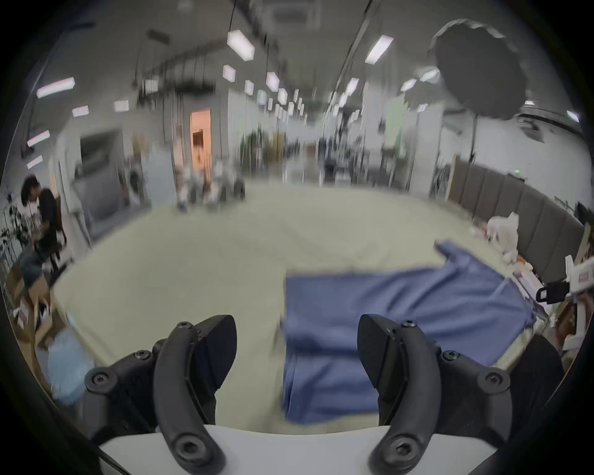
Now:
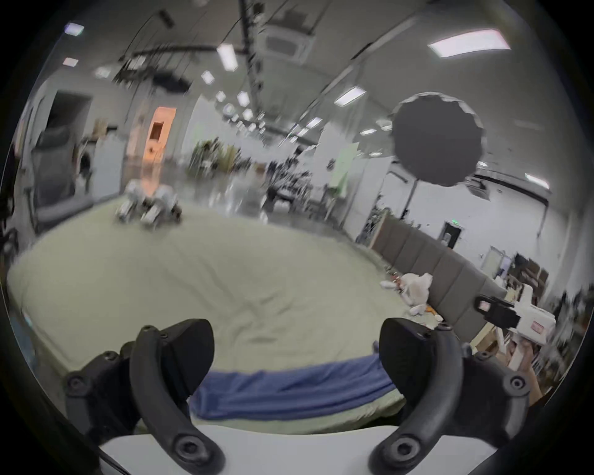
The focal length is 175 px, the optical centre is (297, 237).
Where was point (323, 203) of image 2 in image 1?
[383, 168]
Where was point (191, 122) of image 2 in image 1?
[229, 121]
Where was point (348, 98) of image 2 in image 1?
[378, 52]
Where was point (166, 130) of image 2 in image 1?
[207, 134]
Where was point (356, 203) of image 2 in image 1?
[418, 162]
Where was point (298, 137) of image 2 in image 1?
[339, 108]
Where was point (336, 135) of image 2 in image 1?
[377, 94]
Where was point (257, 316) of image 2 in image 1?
[357, 269]
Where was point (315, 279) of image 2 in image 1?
[406, 229]
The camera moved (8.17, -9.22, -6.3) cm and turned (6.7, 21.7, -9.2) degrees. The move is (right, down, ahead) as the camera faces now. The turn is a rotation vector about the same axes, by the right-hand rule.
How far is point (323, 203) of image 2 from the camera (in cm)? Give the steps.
Match in image 1: (383, 168)
Lens distortion: too large to triangulate
Estimated depth ~ 516.6 cm
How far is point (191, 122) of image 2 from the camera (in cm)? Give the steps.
Match in image 1: (229, 121)
Lens distortion: too large to triangulate
Estimated depth ~ 490.9 cm
